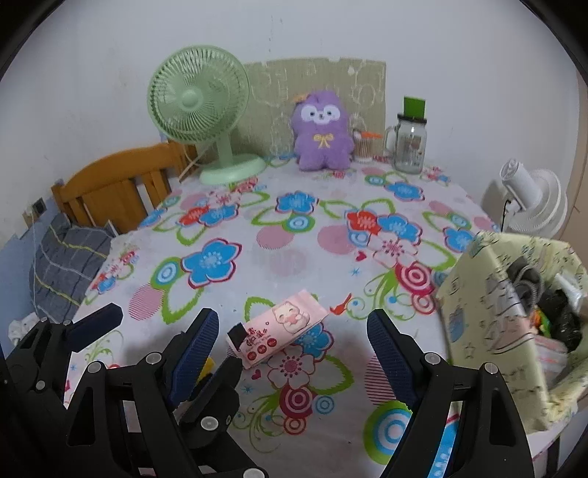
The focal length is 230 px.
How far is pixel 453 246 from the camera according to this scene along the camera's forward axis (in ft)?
0.883

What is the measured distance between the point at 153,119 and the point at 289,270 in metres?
0.426

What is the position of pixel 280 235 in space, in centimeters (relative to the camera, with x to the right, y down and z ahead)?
(-1.7, -2.4, 31.8)

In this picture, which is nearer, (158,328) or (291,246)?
(158,328)

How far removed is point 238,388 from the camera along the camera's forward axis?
0.164 metres

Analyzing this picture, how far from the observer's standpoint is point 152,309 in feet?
0.762

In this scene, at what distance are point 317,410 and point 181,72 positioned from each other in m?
0.528

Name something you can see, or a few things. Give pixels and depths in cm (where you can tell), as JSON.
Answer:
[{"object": "green fabric bin", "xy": [515, 313]}, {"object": "green lid", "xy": [415, 108], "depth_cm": 37.0}, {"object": "white fan", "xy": [529, 198]}, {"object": "green desk fan", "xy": [206, 110], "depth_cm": 34.1}, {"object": "purple plush toy", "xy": [322, 132], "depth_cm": 44.9}, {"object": "wooden chair", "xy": [121, 187], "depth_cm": 65.7}]

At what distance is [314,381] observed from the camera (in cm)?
16.5

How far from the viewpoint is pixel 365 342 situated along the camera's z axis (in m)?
0.187

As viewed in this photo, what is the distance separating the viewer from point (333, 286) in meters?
0.240

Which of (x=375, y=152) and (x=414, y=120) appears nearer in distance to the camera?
(x=414, y=120)

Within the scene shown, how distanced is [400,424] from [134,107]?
931 millimetres

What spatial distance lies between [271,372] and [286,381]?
0.016 m

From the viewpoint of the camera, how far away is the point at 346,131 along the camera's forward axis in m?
0.465

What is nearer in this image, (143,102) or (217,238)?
(217,238)

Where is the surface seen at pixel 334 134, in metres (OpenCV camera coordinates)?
(0.095, -0.262, 0.451)

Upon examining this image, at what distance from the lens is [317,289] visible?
9.43 inches
